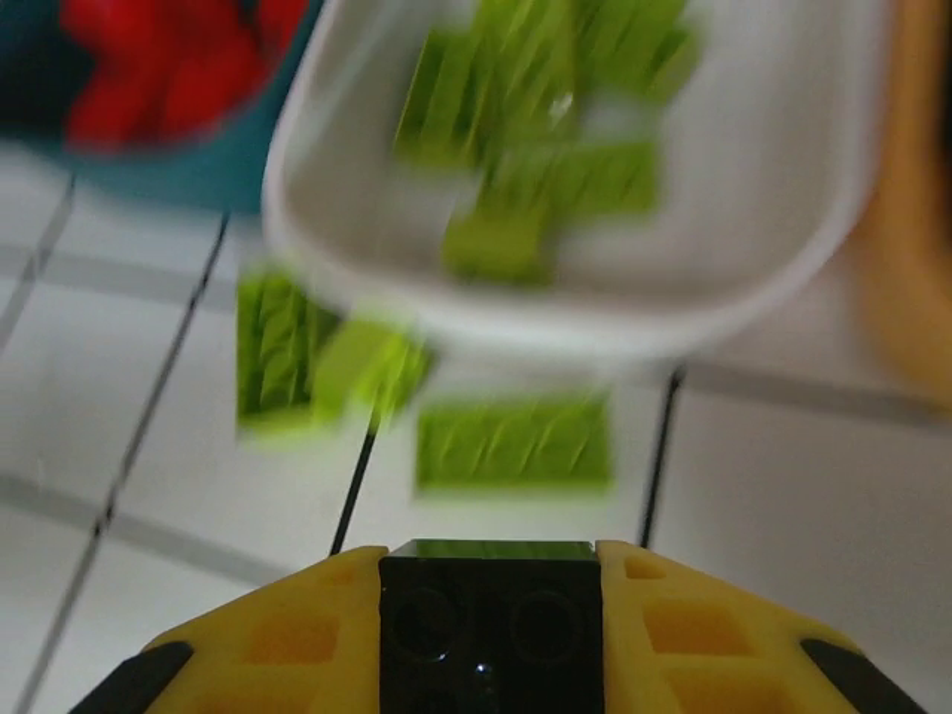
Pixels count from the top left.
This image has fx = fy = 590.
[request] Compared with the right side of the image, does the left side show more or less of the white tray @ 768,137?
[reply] less
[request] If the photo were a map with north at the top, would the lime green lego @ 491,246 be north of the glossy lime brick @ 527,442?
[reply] yes
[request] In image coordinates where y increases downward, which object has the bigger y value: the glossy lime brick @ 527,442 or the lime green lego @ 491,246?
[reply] the glossy lime brick
